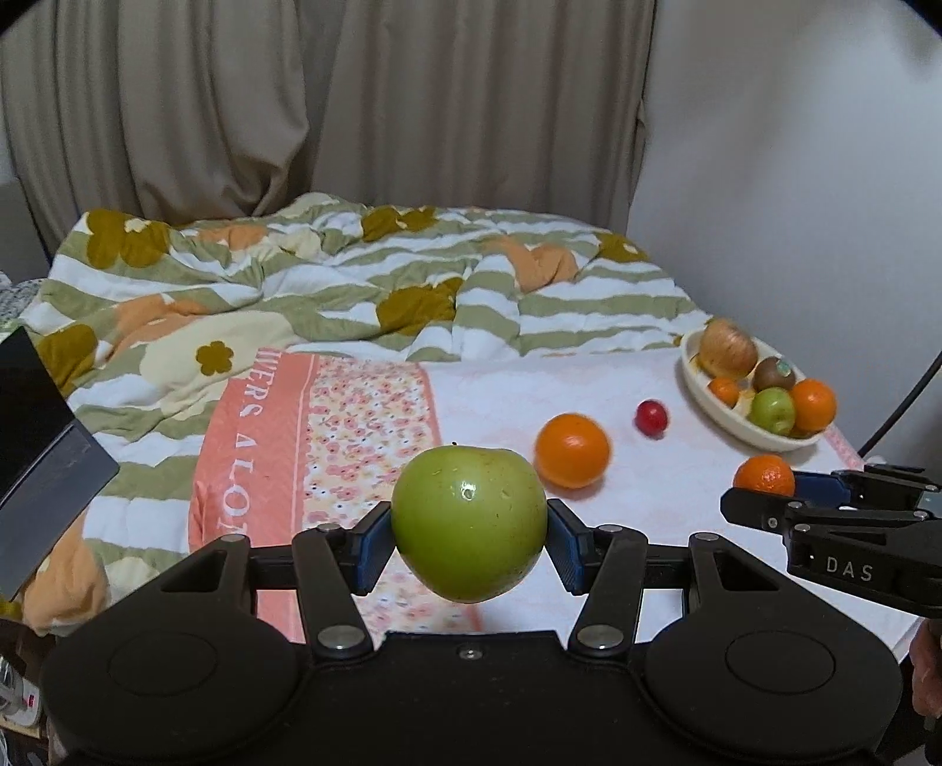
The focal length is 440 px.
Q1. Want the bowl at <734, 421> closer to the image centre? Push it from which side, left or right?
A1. Right

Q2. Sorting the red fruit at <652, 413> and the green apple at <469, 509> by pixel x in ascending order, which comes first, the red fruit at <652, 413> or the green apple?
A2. The green apple

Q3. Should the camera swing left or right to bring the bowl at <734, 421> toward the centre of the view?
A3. Right

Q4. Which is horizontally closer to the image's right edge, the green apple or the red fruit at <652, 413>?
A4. The red fruit

